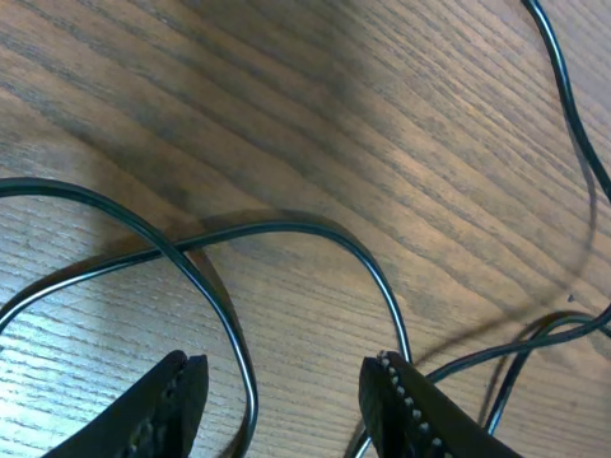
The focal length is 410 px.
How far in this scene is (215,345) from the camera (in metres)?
0.15

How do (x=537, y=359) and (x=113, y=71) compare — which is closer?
(x=113, y=71)

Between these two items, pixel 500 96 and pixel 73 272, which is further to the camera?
pixel 500 96

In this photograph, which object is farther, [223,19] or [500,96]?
[500,96]

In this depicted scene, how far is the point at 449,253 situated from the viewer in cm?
18.5

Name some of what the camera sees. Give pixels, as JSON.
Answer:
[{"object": "black cable", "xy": [238, 344]}]

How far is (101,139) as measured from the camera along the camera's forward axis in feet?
0.41

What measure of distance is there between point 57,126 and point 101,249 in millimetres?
40

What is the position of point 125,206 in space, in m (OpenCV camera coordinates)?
(-0.058, -0.007, 0.131)

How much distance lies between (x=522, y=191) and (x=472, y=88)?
0.182 ft

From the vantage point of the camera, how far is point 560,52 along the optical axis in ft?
0.65

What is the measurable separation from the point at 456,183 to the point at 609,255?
11.3cm

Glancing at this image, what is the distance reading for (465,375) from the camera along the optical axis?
0.639ft

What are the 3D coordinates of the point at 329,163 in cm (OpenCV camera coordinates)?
(0.9, -2.5, 15.9)

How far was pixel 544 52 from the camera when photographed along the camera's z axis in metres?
0.20

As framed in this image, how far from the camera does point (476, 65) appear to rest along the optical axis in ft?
0.60

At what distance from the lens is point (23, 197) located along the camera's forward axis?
119 mm
